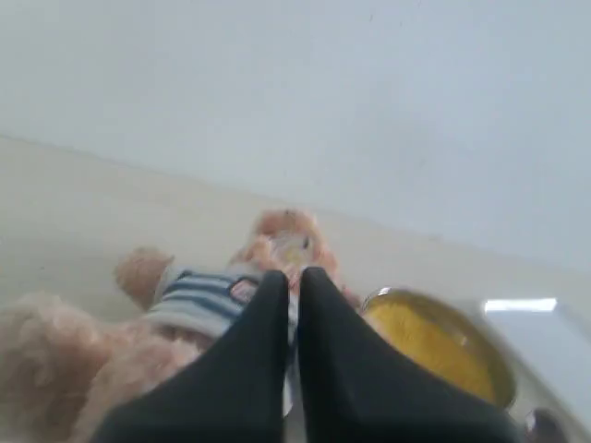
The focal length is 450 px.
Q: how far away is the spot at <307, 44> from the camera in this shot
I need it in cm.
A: From the lens, the spot at <307, 44> is about 58 centimeters away.
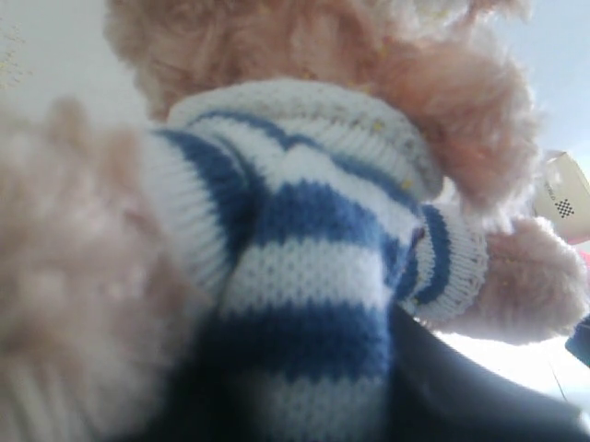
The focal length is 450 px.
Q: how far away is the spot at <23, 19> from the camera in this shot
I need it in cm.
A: From the lens, the spot at <23, 19> is about 34 centimeters away.
